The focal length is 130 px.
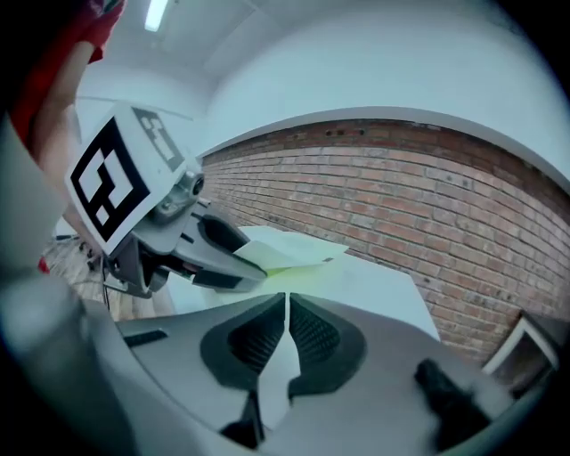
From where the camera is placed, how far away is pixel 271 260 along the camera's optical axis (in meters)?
0.150

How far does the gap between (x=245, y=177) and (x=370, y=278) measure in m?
1.237

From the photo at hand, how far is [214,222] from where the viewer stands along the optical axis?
15.1 cm

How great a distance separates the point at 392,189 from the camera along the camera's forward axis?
1.691ft

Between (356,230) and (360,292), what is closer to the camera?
(360,292)

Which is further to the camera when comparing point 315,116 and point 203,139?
point 203,139

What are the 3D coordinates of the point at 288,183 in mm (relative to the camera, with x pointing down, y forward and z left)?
(-310, 891, -10)

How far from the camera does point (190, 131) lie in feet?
5.984

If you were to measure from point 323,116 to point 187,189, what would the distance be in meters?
0.827

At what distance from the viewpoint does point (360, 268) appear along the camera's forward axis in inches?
17.85

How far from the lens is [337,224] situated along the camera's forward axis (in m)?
0.692

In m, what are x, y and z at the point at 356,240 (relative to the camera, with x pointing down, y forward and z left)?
(0.063, 0.629, -0.352)

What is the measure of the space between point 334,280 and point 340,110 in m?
0.770

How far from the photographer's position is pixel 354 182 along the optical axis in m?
0.623

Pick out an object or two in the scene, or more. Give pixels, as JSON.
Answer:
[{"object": "thin pale sheet", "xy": [289, 250]}]

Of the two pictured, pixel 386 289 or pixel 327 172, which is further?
pixel 327 172

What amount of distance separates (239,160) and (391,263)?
1.522m

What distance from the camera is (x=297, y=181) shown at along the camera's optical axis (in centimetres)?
84.5
